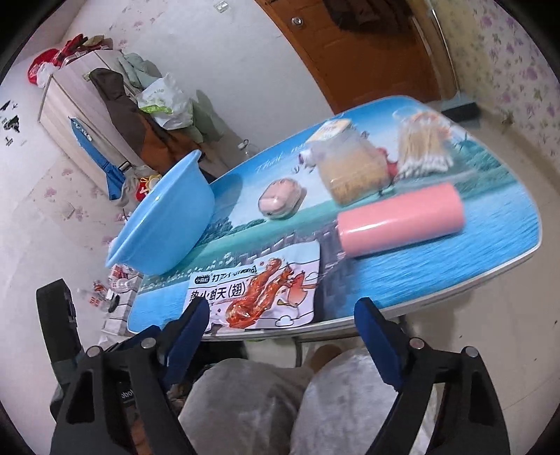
**Question:** I'd like to know which is nearer the camera: pixel (224, 247) or pixel (459, 255).
A) pixel (224, 247)
B) pixel (459, 255)
**Answer:** B)

**Question:** Say whether pixel (111, 220) sits closer to the lens than pixel (232, 147) does.
A) Yes
B) No
**Answer:** A)

**Question:** Pixel (225, 125) or pixel (233, 162): which one is farther away from the camera?
A) pixel (233, 162)
B) pixel (225, 125)
**Answer:** A)

**Question:** Depth reading at pixel (165, 150)?
A) 37 inches
B) 20 inches
**Answer:** A)

**Question:** Not the pixel distance, the real one: how far is pixel (233, 162) from pixel (459, 255)?
A) 103 inches
B) 71 inches
**Answer:** B)

